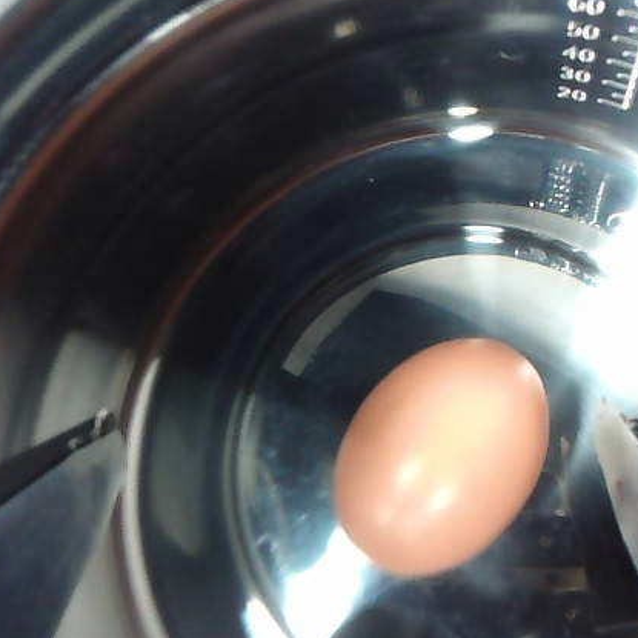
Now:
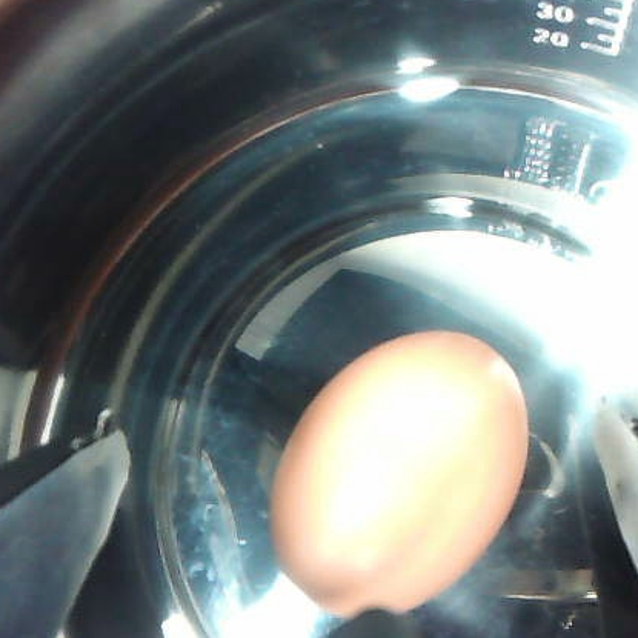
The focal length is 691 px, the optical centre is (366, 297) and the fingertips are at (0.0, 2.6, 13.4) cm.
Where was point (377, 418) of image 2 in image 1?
[420, 409]
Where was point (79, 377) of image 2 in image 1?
[167, 365]
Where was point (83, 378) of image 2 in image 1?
[171, 367]
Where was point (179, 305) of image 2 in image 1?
[250, 311]
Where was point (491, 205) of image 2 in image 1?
[518, 232]
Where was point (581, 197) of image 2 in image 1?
[598, 226]
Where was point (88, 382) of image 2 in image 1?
[174, 370]
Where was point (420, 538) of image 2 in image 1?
[456, 513]
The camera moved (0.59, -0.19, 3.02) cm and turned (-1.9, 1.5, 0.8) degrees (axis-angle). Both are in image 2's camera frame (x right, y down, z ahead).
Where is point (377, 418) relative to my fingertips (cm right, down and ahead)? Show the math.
Same point in image 1: (420, 409)
Lens distortion: small
Without the rotation = (420, 409) rotated by (1.9, -1.5, -0.8) degrees = (403, 385)
Parallax in y = 385 - 418 = -33 px
Pixels from centre = 385 - 297 = 88 px
Depth = (focal length * move down - pixels from centre * move ahead) / parallax = (691 * (-0.19) - 88 * 3.02) / (-33) = (-131.29 - 265.76) / (-33) = -397.05 / (-33) = 12.0 cm
Right of the camera = (x - centre x) * depth / focal length = (377 - 366) * 12.0 / 691 = 0.2 cm
Down from the camera = (y - centre y) * depth / focal length = (418 - 297) * 12.0 / 691 = 2.1 cm
Offset = (right, down, depth) - fingertips = (0.2, 2.1, 12.0) - (0.0, 2.6, 13.4) = (0.2, -0.5, -1.4) cm
Would closing now pinch that exact spot? yes
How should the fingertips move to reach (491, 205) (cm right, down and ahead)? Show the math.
Same point in image 1: (518, 232)
Lens distortion: small
Without the rotation = (518, 232) rotated by (1.9, -1.5, -0.8) degrees = (499, 207)
Parallax in x = 499 - 491 = 8 px, too small to triangulate
Depth by eye ~ 19.5 cm
Right of the camera = (x - centre x) * depth / focal length = (491 - 366) * 19.5 / 691 = 3.5 cm
Down from the camera = (y - centre y) * depth / focal length = (205 - 297) * 19.5 / 691 = -2.6 cm
Offset = (right, down, depth) - fingertips = (3.5, -2.6, 19.5) - (0.0, 2.6, 13.4) = (3.5, -5.2, 6.1) cm
Would closing now pinch that exact spot? no
